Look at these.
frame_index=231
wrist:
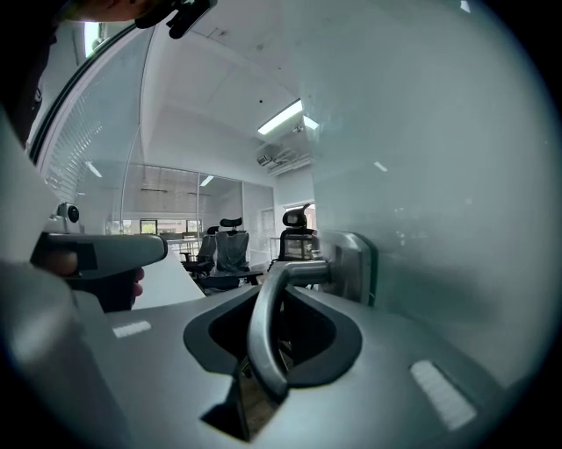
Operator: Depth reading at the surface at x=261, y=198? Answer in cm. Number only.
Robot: 416
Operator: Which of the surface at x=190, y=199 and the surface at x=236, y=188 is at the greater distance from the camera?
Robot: surface at x=236, y=188
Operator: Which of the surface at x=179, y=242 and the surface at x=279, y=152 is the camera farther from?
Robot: surface at x=279, y=152
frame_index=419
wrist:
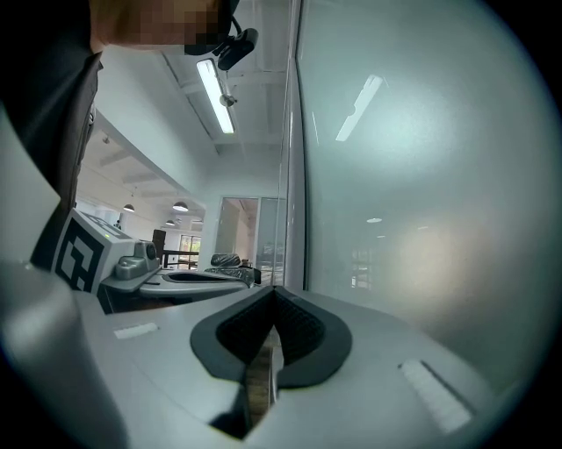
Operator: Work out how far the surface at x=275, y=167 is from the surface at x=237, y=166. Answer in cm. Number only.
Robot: 105
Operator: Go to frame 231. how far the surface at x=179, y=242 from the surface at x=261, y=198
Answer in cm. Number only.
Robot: 261
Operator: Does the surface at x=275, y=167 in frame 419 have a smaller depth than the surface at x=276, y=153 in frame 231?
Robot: Yep.
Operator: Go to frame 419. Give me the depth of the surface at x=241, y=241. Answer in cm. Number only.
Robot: 367
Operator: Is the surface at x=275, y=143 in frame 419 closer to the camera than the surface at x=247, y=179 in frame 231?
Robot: Yep.
